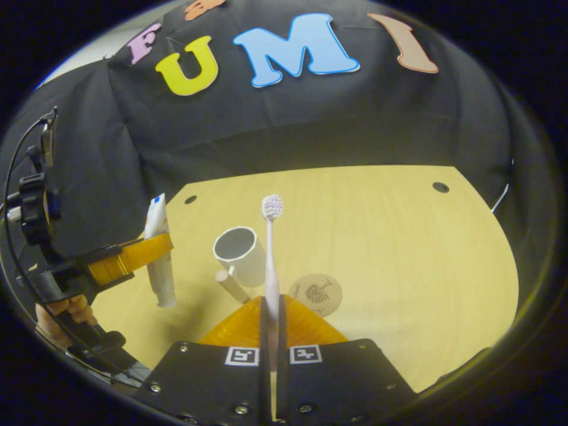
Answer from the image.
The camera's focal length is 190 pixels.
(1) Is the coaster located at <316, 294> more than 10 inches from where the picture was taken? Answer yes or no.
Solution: yes
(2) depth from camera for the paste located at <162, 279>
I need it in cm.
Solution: About 22.0 centimetres from the camera.
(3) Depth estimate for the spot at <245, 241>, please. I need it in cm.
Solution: 36.5 centimetres or so.
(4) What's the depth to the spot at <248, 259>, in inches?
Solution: 11.9 inches or so.
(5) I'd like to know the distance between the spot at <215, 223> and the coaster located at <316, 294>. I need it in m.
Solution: roughly 0.380 metres
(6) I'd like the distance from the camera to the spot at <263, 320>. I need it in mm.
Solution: Maybe 101 millimetres.
